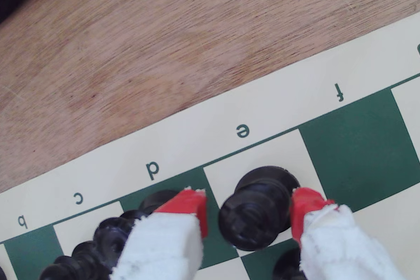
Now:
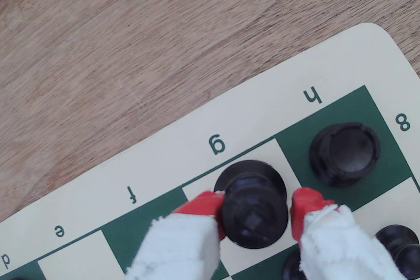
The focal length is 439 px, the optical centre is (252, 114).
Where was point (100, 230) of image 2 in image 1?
[297, 130]
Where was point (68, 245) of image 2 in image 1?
[252, 147]
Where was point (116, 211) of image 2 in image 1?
[320, 109]
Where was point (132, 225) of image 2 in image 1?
[335, 124]
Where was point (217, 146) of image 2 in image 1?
out of view
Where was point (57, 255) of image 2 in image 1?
[234, 158]
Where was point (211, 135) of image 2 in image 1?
out of view
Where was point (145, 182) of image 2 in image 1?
[354, 80]
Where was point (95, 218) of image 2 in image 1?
[291, 116]
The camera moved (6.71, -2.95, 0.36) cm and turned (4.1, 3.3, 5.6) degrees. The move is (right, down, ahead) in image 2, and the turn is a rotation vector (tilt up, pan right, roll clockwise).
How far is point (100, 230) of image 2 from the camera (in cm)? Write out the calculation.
Same point in image 1: (297, 130)
Lens distortion: too large to triangulate
Depth by eye ≈ 15.5 cm
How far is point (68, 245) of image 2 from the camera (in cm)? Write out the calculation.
Same point in image 1: (252, 147)
Lens distortion: too large to triangulate
Depth by eye ≈ 15.6 cm
